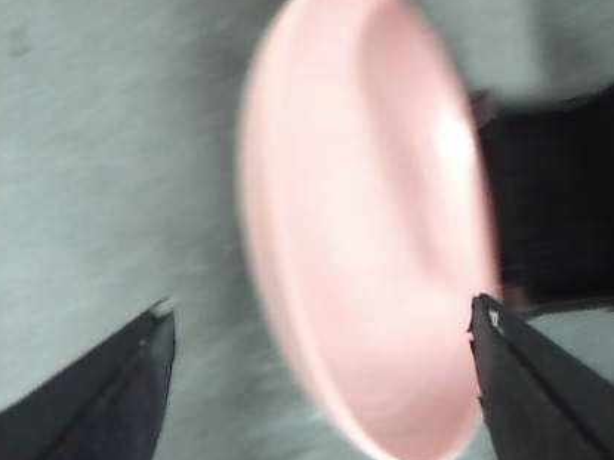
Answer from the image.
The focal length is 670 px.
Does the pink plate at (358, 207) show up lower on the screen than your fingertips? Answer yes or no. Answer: no
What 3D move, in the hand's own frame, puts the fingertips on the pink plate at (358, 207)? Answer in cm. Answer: right: 1.3 cm, then down: 5.5 cm, then forward: 16.8 cm
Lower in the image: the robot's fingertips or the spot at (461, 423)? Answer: the spot at (461, 423)
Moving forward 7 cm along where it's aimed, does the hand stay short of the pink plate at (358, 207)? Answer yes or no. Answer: yes
